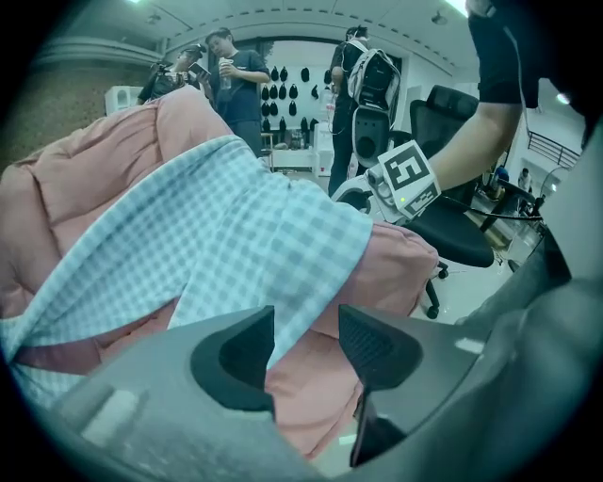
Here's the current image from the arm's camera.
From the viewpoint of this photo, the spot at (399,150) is 16.4 cm away.
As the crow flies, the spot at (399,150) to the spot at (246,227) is 23.8 cm.
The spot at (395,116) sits 198.2 cm from the camera.
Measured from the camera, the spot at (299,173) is 244.9 cm away.
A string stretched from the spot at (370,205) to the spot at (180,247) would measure 29.2 cm.
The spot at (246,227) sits 16.8 cm from the camera.
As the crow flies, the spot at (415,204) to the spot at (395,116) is 332.1 cm.
